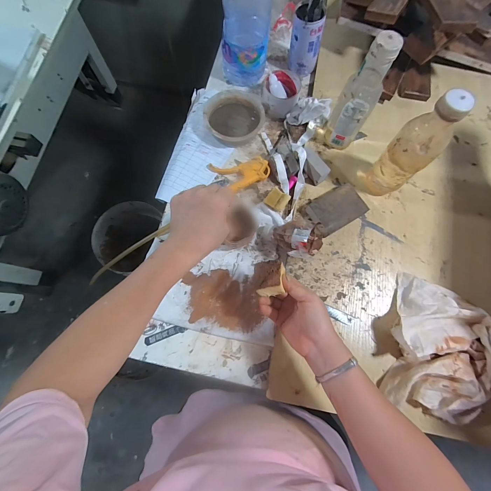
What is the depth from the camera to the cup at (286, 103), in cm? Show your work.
Opposite edges: (280, 69), (280, 119)
Real span across the view ≈ 11.2 cm
Span in pixels = 119 - 69 = 50 px
Focal length ≈ 250 px
Distance from the camera = focal length × real span / span in pixels = 250 × 11.2 / 50 = 56.0 cm
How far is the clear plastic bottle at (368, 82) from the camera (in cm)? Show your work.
Opposite edges: (396, 32), (330, 148)
Real span across the view ≈ 24.0 cm
Span in pixels = √((396 - 330)² + (148 - 32)²) = 133 px
Distance from the camera = focal length × real span / span in pixels = 250 × 24.0 / 133 = 45.1 cm
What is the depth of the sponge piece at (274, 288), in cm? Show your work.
Opposite edges: (284, 264), (257, 294)
Real span across the view ≈ 6.1 cm
Span in pixels = √((284 - 257)² + (294 - 264)²) = 40 px
Distance from the camera = focal length × real span / span in pixels = 250 × 6.1 / 40 = 38.1 cm
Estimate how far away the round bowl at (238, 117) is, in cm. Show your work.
Opposite edges: (203, 117), (265, 117)
Real span across the view ≈ 13.6 cm
Span in pixels = 265 - 203 = 62 px
Distance from the camera = focal length × real span / span in pixels = 250 × 13.6 / 62 = 54.8 cm
